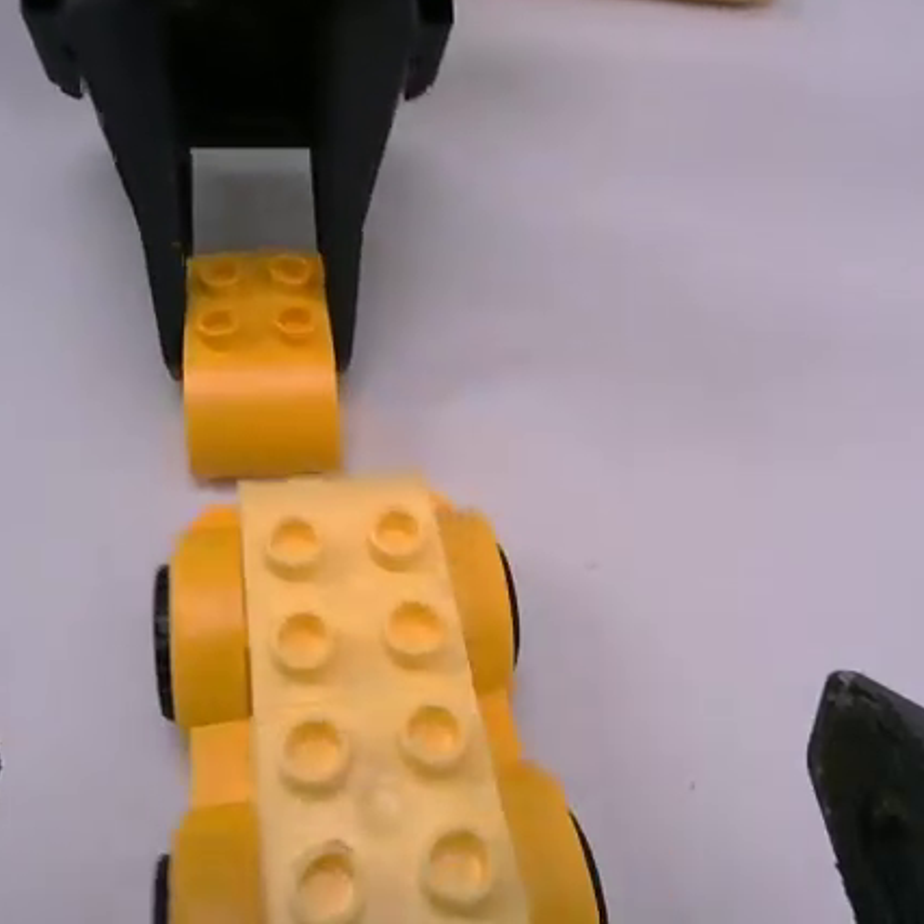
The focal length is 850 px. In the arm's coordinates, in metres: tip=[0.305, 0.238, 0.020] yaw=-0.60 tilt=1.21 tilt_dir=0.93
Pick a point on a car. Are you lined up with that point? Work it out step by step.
Car: pixel (373, 754)
Where the gripper would land, going straight down: (382, 789)
Gap right in the image: about -0.001 m
Gap up in the image: about 0.004 m
Image right, in the arm's axes = (cos(yaw), sin(yaw)) = (cos(-0.60), sin(-0.60)) = (0.825, -0.565)
Image up, in the arm's axes = (-sin(yaw), cos(yaw)) = (0.565, 0.825)
Move = gap right * image right + gap up * image up = -0.001 * (0.825, -0.565) + 0.004 * (0.565, 0.825) = (0.001, 0.004) m
New position = tip + move = (0.305, 0.238) + (0.001, 0.004) = (0.306, 0.242) m
Length of the move = sqrt(0.001^2 + 0.004^2) = 0.004 m
Lined up (within 0.02 m)? 0.004 < 0.02, so yes
